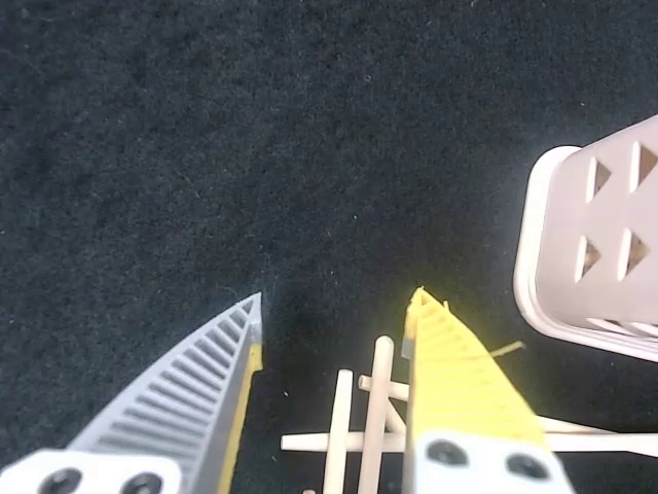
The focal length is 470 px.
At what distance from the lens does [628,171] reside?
135mm

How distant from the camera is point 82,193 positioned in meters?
0.145

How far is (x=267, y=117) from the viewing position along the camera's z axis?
0.160m

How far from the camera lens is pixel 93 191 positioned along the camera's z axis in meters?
0.146

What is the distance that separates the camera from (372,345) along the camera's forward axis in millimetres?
157

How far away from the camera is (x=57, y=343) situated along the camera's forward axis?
0.452 feet

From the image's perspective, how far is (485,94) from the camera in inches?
7.06

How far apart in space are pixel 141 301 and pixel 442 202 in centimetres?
10.7

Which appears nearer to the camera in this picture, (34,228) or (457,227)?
(34,228)

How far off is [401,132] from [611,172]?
0.067 meters

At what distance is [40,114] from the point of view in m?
0.146

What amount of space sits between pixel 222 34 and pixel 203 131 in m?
0.035

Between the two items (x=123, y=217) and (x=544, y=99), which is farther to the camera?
(x=544, y=99)

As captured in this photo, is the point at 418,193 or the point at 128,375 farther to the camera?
the point at 418,193

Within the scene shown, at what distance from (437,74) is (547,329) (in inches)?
3.99

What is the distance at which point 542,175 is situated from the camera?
0.568ft

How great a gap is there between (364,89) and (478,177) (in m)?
0.053

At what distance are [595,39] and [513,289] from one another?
0.370 ft

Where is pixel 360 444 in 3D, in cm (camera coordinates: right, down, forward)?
(1.4, 6.5, 14.9)

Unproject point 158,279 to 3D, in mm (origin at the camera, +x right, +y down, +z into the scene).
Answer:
(-50, 12, 146)

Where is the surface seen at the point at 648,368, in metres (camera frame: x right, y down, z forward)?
(0.125, 0.048, 0.177)
